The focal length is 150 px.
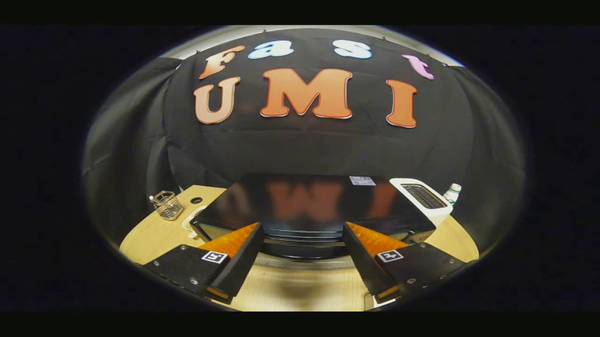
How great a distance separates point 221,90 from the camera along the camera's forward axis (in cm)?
52.4

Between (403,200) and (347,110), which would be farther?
(347,110)

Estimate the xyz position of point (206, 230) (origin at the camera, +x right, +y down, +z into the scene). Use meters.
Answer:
(-0.140, 0.093, 0.174)

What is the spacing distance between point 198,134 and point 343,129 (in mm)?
691

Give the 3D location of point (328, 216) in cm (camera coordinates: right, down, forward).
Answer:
(3.4, 6.6, 20.4)

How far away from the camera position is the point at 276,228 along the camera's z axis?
17.6 cm

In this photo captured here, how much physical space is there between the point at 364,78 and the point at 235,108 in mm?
545

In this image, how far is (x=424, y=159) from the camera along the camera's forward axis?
545mm

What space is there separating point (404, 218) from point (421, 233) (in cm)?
4.0

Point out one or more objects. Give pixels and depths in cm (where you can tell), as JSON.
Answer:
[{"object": "wire basket", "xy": [166, 205]}, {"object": "black toaster oven", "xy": [309, 201], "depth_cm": 24.3}, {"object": "green-capped bottle", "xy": [452, 192]}, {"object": "white slot toaster", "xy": [424, 200], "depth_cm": 30.3}, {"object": "dark handle bar", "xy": [303, 251]}, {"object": "wooden table", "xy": [290, 290]}]

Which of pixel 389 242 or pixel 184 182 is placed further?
pixel 184 182

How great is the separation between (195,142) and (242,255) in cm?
81.3

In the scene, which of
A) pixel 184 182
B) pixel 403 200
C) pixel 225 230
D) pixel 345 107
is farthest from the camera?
pixel 184 182

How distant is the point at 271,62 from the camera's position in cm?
44.6

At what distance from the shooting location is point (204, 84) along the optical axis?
0.508 m

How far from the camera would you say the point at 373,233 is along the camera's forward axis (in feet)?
0.376

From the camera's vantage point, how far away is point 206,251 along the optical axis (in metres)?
0.073

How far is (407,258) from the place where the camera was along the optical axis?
6.1 cm
